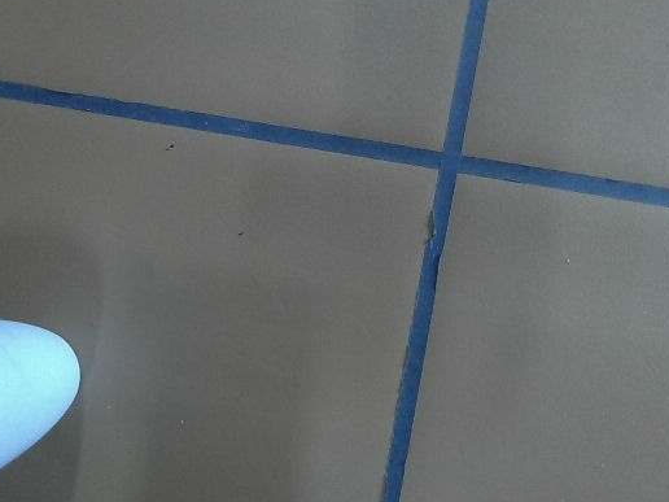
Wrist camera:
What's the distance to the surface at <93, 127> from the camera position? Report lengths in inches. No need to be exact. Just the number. 14
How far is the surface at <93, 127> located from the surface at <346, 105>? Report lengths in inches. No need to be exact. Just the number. 6
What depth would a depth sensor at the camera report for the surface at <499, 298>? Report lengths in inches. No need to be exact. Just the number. 13
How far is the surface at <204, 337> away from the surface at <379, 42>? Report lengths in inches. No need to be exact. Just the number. 8
